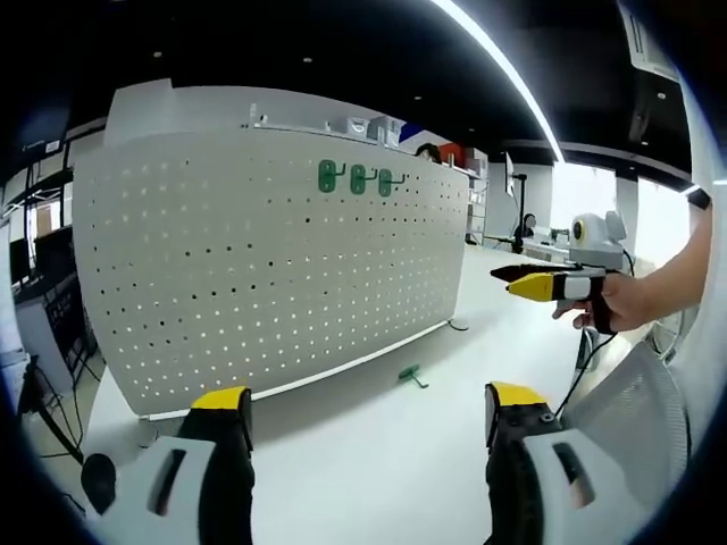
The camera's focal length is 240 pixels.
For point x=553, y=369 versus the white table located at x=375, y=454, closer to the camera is the white table located at x=375, y=454.
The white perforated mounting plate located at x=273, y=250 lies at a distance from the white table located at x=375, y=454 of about 11.3 inches.
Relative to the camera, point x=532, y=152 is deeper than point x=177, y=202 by 143.7 inches.
